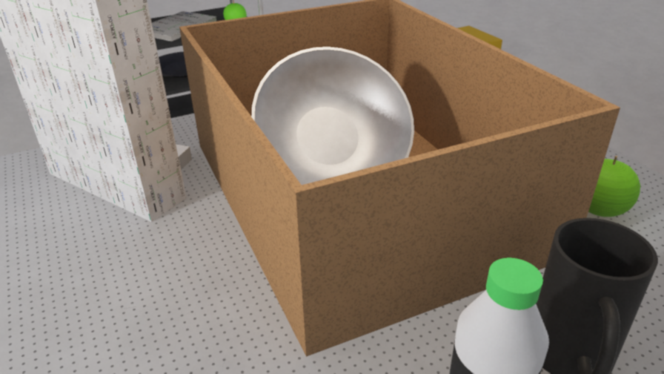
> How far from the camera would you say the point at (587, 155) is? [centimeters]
The point at (587, 155) lies at roughly 48.5 cm from the camera.
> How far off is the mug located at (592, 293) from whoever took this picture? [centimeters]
The distance between the lens and the mug located at (592, 293) is 38.8 cm.
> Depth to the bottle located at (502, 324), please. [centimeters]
The z-distance from the camera to the bottle located at (502, 324) is 31.9 cm.
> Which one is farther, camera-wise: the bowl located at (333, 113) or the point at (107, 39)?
Of the bowl located at (333, 113) and the point at (107, 39), the one sitting further away is the bowl located at (333, 113).
